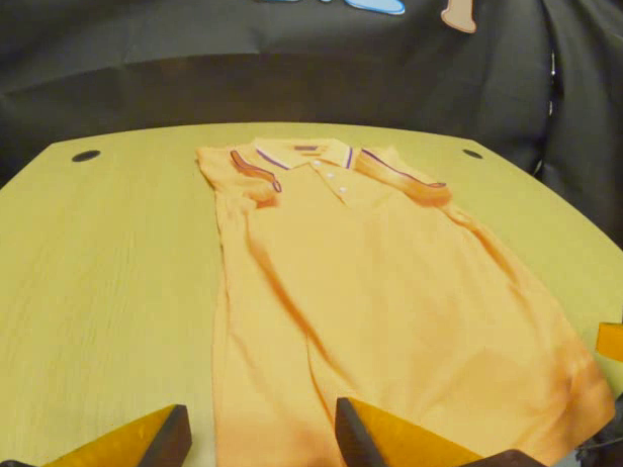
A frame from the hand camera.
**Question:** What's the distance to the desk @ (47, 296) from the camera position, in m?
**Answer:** ~0.220m

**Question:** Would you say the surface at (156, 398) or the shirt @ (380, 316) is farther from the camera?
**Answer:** the shirt @ (380, 316)

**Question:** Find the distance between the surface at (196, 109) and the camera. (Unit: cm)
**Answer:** ~67.2cm

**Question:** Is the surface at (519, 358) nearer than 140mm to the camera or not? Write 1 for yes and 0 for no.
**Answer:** 0

